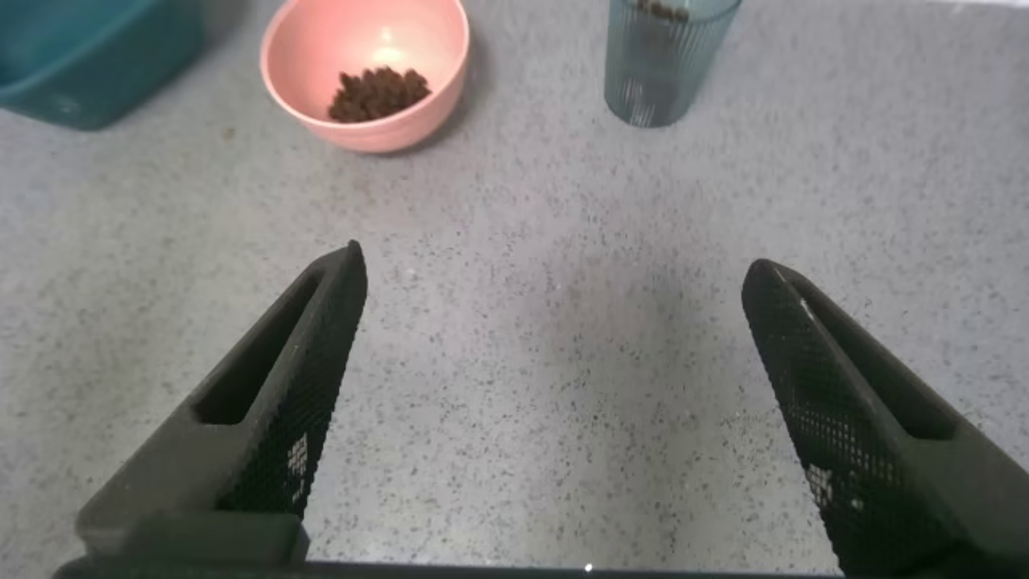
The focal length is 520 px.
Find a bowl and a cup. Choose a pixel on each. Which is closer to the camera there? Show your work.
Bowl: pixel (434, 49), depth ≈ 42.0 cm
Cup: pixel (668, 57), depth ≈ 33.9 cm
Comparison: 33.9 < 42.0
Closer to the camera: cup
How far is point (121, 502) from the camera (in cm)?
6.4
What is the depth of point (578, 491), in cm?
32.4
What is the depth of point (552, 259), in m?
0.380
